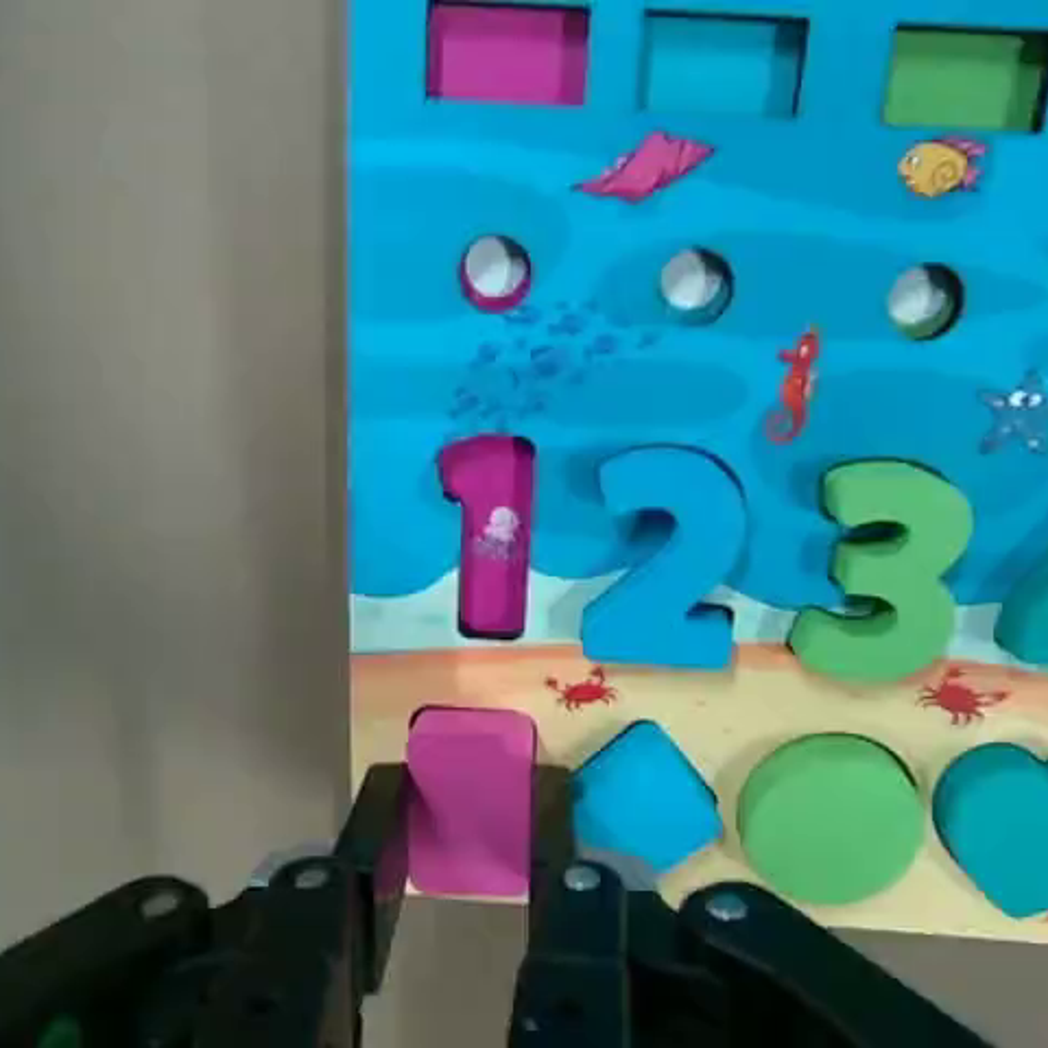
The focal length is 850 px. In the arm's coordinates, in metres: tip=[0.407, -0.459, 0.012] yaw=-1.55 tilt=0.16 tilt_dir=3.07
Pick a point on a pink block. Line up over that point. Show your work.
Pink block: at (470, 800)
Spot straight below the gripper: (472, 810)
Offset right in the picture ≈ 0.001 m
Offset up in the picture ≈ 0.010 m
Picture right, in the arm's axes = (cos(yaw), sin(yaw)) = (cos(-1.55), sin(-1.55)) = (0.021, -1.000)
Picture up, in the arm's axes = (-sin(yaw), cos(yaw)) = (1.000, 0.021)
Move = offset right * picture right + offset up * picture up = 0.001 * (0.021, -1.000) + 0.010 * (1.000, 0.021) = (0.010, -0.001) m
Goal = tip + move = (0.407, -0.459) + (0.010, -0.001) = (0.417, -0.460) m
Distance to move = sqrt(0.010^2 + (-0.001)^2) = 0.010 m
Lined up already (within 0.02 m)? 0.010 < 0.02, so yes
